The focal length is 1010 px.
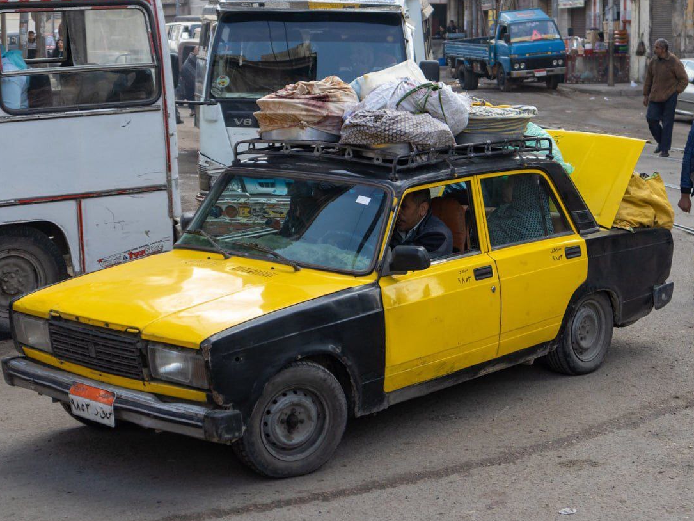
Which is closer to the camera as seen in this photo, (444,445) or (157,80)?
(444,445)

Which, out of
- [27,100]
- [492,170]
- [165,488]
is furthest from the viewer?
[27,100]

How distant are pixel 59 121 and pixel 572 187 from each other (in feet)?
13.3

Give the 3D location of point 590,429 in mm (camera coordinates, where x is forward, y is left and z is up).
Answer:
(5751, -1379, -956)

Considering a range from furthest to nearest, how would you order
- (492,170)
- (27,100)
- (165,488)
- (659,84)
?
1. (659,84)
2. (27,100)
3. (492,170)
4. (165,488)

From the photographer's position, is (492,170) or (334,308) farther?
(492,170)

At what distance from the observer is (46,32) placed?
907cm

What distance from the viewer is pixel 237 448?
477cm

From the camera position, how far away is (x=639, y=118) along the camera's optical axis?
84.7 ft

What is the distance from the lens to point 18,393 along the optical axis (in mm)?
6559

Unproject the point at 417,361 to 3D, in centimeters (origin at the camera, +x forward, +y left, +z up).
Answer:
(545, -38, -55)

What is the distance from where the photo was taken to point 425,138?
5725 mm

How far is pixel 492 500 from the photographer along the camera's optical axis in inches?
188

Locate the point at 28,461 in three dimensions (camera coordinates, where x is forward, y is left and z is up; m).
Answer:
(5.33, 1.68, -1.06)

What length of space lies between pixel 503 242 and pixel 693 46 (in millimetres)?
28660

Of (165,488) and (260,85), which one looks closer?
(165,488)

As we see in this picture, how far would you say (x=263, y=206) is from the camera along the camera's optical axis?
579cm

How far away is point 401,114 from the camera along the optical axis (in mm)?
5735

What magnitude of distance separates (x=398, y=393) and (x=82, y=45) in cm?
448

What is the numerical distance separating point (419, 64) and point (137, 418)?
681 centimetres

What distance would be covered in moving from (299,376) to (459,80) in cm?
3196

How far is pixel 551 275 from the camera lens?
620cm

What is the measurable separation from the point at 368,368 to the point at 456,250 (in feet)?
3.33
